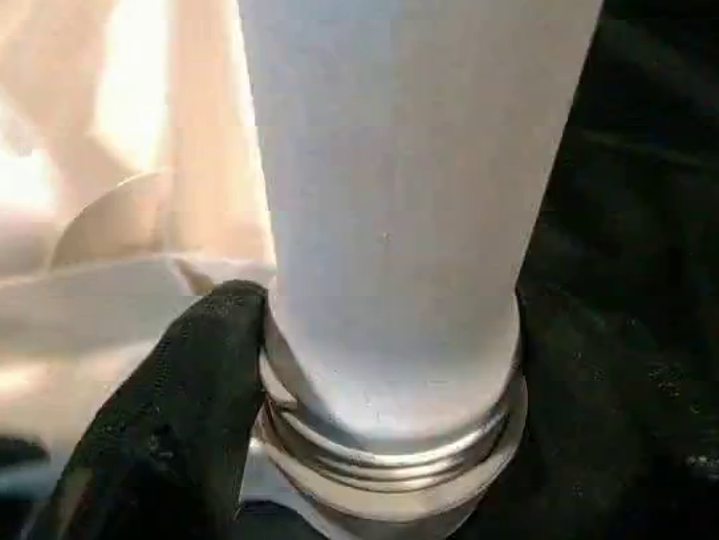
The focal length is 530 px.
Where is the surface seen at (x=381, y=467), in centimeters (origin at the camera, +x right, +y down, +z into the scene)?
(0.4, 3.4, 9.1)

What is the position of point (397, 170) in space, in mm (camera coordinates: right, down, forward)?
(4, -12, 61)

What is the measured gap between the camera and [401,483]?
0.09 m

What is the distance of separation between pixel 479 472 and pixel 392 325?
35 millimetres

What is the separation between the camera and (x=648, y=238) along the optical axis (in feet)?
0.67

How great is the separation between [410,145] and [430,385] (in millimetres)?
43

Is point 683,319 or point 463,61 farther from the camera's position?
point 683,319

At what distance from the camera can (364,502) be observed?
93 millimetres

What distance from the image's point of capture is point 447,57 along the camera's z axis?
0.172 feet

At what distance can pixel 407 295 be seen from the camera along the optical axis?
74 millimetres

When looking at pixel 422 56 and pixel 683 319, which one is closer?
pixel 422 56

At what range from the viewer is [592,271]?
195 mm

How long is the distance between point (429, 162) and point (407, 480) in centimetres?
5.8

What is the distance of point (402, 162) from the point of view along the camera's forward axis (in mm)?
60

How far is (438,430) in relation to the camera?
3.49 inches
